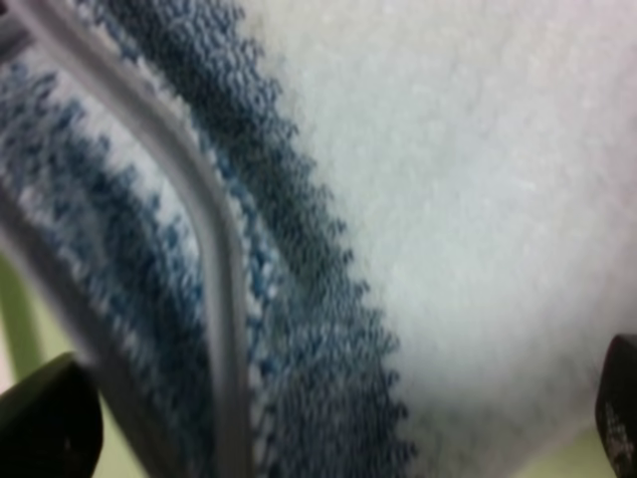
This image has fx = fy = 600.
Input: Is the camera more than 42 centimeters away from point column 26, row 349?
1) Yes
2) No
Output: 2) No
